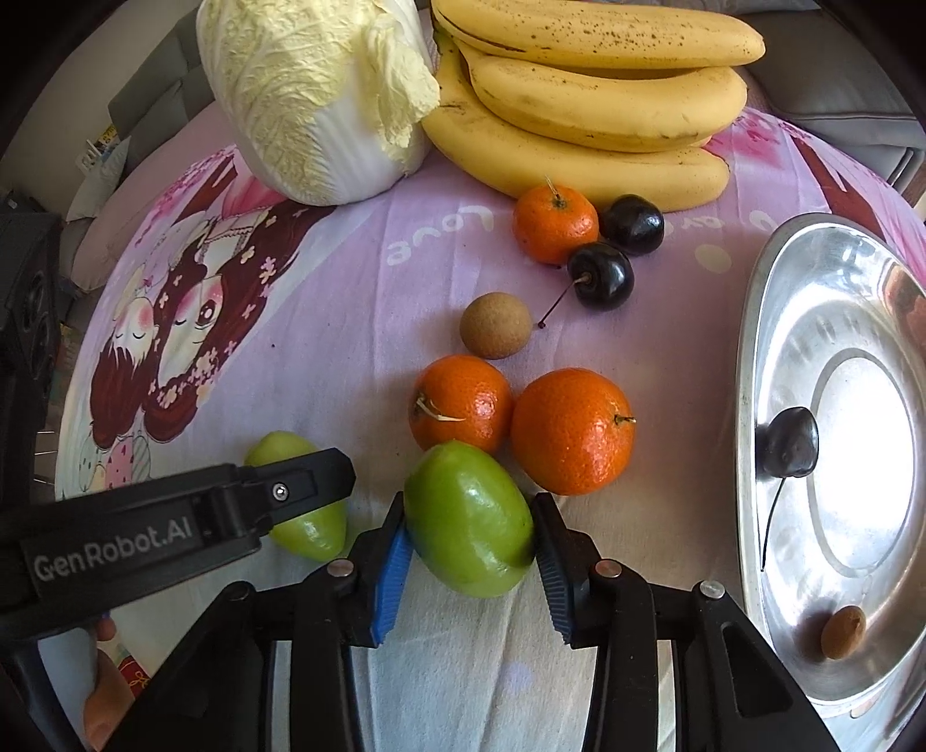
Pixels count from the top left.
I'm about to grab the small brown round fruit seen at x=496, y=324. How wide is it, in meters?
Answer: 0.027
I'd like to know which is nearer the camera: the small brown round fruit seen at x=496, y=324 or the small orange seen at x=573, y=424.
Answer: small orange
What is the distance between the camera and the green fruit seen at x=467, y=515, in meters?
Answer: 0.089
